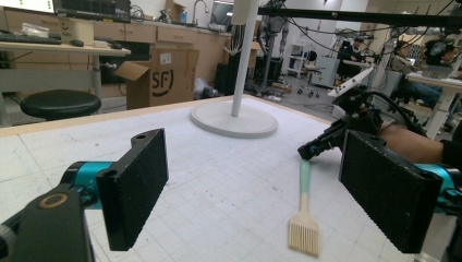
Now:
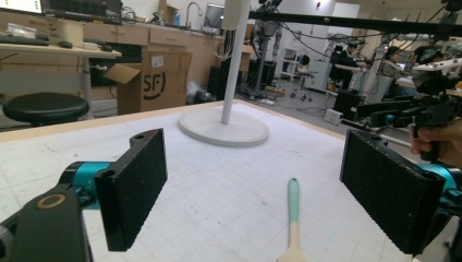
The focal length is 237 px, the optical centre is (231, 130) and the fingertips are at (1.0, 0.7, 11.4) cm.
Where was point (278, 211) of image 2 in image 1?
[288, 195]
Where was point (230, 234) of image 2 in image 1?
[244, 214]
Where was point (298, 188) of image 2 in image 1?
[309, 167]
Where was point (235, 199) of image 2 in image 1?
[247, 184]
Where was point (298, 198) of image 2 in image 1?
[308, 176]
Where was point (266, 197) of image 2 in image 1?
[277, 183]
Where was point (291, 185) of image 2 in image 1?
[302, 166]
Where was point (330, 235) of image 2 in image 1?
[338, 217]
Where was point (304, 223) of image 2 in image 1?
[313, 206]
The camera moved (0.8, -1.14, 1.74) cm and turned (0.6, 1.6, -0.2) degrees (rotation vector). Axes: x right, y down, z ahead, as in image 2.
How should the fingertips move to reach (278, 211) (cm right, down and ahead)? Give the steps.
In image 1: (288, 195)
Lens distortion: small, but the shift is too small to rely on once the turn is undone
Depth ≈ 30.1 cm
Right of the camera = (x - centre x) × depth / focal length = (278 - 231) × 30.1 / 237 = 6.0 cm
Down from the camera = (y - centre y) × depth / focal length = (211 - 130) × 30.1 / 237 = 10.3 cm
Offset = (right, down, depth) - fingertips = (6.0, 10.3, 30.1) - (1.0, 0.7, 11.4) = (5.0, 9.6, 18.7) cm
Between the fingers? no
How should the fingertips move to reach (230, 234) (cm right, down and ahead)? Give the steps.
In image 1: (244, 214)
Lens distortion: small
With the camera's turn undone = (244, 214) rotated by (-0.6, -1.6, 0.2) degrees = (237, 217)
Shift in y = 217 - 234 = -17 px
Pixels from centre = 217 - 130 = 87 px
Depth = (focal length × move down - pixels from centre × move ahead) / shift = (237 × (-1.14) - 87 × 1.74) / (-17) = (-270.18 - 151.38) / (-17) = -421.56 / (-17) = 24.8 cm
Right of the camera = (x - centre x) × depth / focal length = (230 - 231) × 24.8 / 237 = -0.1 cm
Down from the camera = (y - centre y) × depth / focal length = (234 - 130) × 24.8 / 237 = 10.9 cm
Offset = (right, down, depth) - fingertips = (-0.1, 10.9, 24.8) - (1.0, 0.7, 11.4) = (-1.1, 10.2, 13.4) cm
Between the fingers? no
